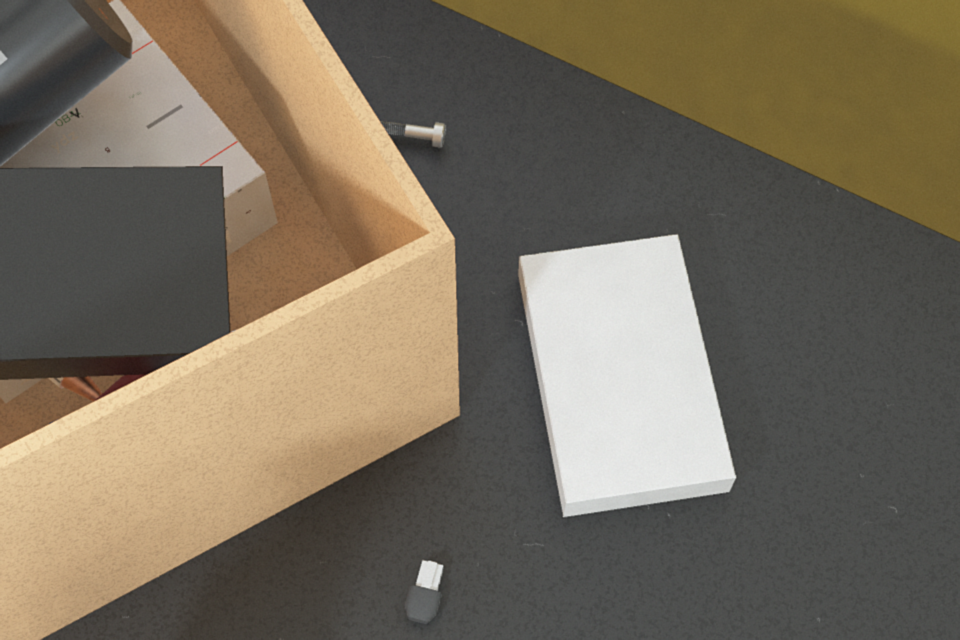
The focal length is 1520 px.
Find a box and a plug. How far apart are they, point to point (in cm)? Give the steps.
Box: pixel (624, 376), depth ≈ 86.4 cm
Plug: pixel (425, 593), depth ≈ 82.6 cm
Offset in the image plane ≈ 16.2 cm
Depth offset = 86.4 - 82.6 = 3.8 cm
Distance = √(offset in the image plane² + depth offset²) = √(16.2² + 3.8²) = 16.6 cm
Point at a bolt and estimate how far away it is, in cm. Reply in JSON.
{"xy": [418, 132], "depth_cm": 95.0}
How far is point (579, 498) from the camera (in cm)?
83.4
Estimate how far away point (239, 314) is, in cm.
90.6
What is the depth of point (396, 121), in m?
0.97
